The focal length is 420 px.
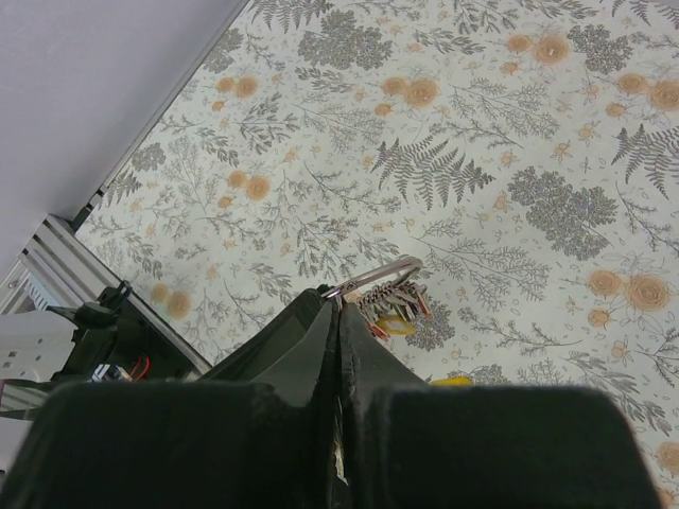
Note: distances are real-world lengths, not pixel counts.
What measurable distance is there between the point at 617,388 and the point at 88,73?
0.828m

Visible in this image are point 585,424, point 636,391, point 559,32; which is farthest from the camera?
point 559,32

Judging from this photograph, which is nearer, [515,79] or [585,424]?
[585,424]

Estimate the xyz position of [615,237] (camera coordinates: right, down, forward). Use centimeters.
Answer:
(30.2, -2.5, 45.5)

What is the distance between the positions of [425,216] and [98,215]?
53.2 cm

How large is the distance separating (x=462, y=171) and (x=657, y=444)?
0.353 m

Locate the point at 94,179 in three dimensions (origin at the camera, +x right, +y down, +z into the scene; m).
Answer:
(-0.446, -0.143, 0.739)

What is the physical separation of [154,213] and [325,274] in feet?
1.003

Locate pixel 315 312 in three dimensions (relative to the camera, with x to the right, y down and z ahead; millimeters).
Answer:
(-11, 21, 162)

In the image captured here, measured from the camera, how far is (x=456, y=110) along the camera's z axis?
54.8 cm

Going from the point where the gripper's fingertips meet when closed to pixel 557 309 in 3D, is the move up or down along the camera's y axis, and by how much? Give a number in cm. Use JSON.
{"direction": "down", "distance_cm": 3.6}

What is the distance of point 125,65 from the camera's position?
2.215 ft

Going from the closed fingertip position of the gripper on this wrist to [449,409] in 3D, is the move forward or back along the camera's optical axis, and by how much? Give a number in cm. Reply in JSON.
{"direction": "back", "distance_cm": 11.6}

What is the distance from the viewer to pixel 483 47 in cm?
56.0

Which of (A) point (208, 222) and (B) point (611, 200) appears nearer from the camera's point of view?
(B) point (611, 200)

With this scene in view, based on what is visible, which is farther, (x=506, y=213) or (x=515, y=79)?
(x=515, y=79)

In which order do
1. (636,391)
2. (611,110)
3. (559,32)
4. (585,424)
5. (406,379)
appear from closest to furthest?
(585,424) < (406,379) < (636,391) < (611,110) < (559,32)

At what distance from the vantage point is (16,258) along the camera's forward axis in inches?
27.94

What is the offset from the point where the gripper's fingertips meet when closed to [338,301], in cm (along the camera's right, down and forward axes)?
(-0.1, -0.3, 0.2)

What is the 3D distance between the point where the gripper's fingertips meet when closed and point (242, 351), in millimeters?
50

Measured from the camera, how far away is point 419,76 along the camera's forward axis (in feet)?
1.892

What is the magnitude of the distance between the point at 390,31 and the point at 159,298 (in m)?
0.520

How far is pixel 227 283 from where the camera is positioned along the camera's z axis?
0.577m

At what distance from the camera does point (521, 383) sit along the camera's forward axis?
0.451 meters

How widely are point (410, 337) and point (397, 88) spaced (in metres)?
0.345

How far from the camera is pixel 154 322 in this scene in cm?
59.2

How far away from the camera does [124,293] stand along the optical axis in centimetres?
60.8
